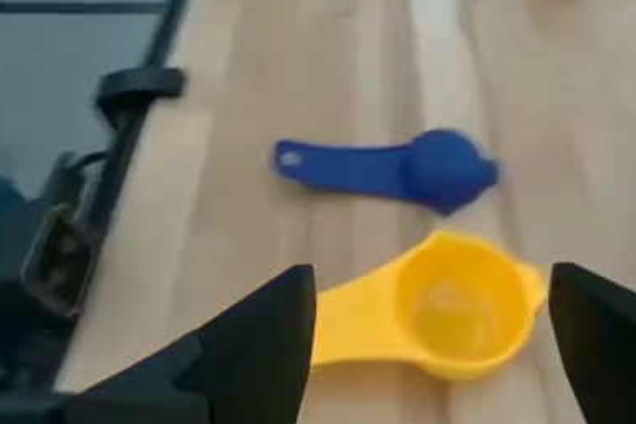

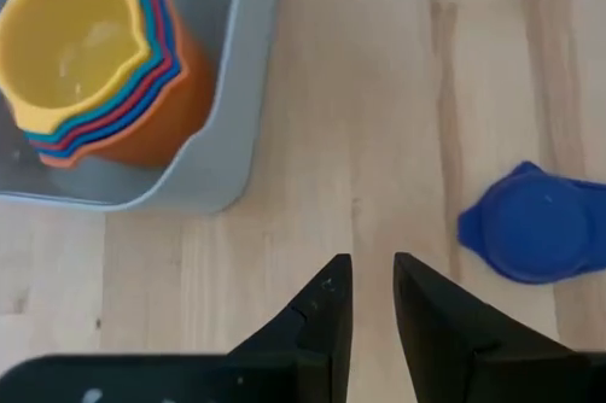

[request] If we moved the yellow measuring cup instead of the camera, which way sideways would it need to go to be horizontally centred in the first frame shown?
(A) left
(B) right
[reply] A
